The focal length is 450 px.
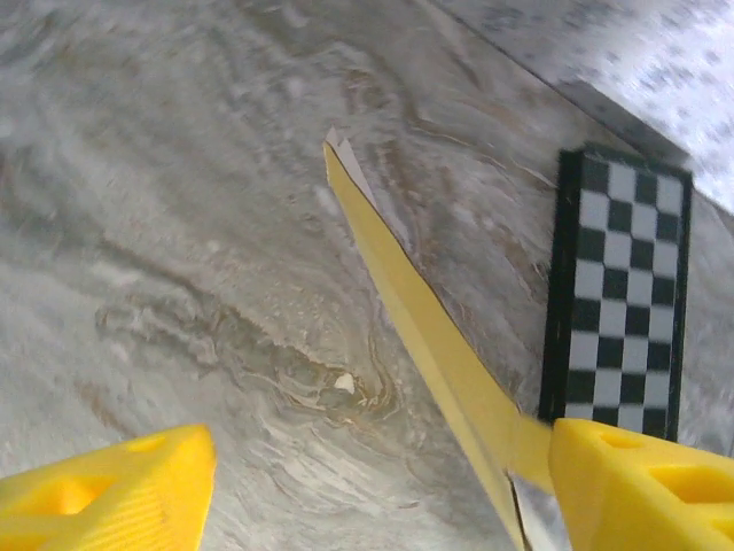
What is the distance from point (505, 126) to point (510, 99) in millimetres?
35

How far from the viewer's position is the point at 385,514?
0.454 m

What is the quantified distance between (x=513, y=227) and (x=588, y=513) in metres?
0.467

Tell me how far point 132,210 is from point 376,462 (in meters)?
0.328

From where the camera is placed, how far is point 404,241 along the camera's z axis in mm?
468

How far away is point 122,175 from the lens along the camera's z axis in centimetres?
37.7

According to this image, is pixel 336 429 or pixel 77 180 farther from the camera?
pixel 336 429

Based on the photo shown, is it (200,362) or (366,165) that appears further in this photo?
(366,165)

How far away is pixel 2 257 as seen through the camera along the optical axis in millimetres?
346

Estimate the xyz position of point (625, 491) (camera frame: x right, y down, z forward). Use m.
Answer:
(0.038, 0.032, 0.066)

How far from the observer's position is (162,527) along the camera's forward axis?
0.073m

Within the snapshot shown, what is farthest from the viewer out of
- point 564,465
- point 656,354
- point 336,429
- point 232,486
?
point 656,354

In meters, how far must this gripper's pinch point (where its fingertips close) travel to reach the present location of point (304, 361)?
0.345

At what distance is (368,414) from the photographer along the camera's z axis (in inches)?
17.74

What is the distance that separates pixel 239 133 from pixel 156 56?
0.302ft

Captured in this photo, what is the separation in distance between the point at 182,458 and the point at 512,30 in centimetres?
53.9

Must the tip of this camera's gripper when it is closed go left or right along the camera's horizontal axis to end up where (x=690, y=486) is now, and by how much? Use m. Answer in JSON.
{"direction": "right", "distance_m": 0.049}

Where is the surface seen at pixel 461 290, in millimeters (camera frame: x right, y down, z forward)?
(97, 16, 492)

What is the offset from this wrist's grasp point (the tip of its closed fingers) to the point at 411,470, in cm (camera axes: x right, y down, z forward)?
(3.9, 16.6, 37.3)

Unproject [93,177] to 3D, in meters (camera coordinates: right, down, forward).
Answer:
(-0.231, -0.082, 0.369)

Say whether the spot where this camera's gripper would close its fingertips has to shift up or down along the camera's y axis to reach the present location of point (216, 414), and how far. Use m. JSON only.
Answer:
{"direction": "down", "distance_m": 0.088}

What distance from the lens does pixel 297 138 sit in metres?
0.431

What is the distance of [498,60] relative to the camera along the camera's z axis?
0.515 m

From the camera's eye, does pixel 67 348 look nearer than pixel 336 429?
Yes

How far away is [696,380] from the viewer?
62.2 cm

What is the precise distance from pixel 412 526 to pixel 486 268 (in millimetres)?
285

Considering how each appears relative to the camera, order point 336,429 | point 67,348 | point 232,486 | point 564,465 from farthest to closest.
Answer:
1. point 336,429
2. point 232,486
3. point 67,348
4. point 564,465
